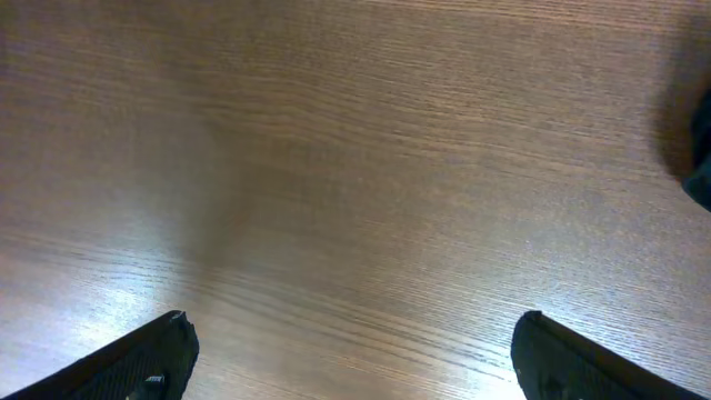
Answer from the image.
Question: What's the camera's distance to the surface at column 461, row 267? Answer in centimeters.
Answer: 28.2

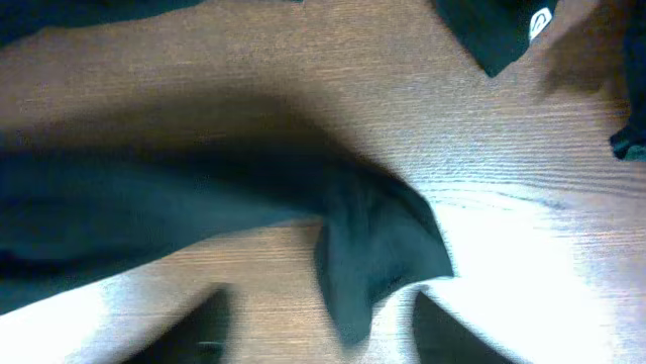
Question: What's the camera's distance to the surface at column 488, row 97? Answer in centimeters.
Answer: 20.7

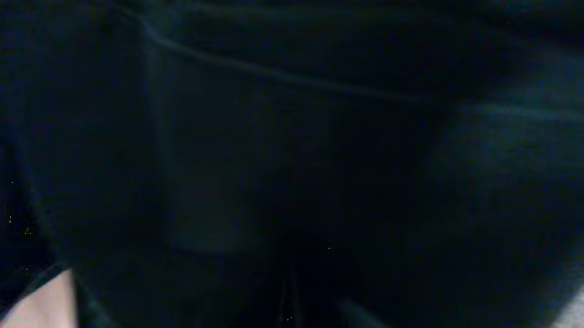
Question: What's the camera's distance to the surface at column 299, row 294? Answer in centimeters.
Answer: 6.7

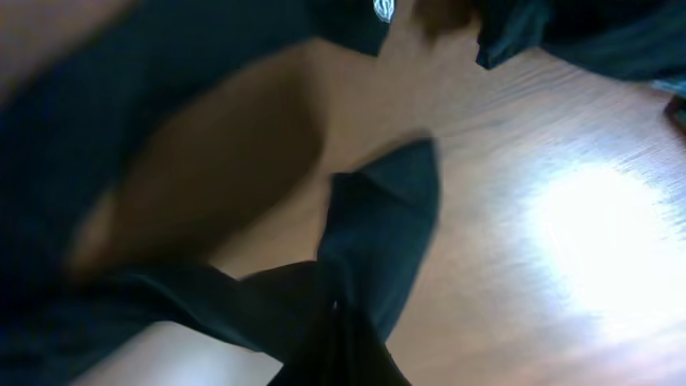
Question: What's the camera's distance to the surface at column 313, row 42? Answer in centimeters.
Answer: 26.6

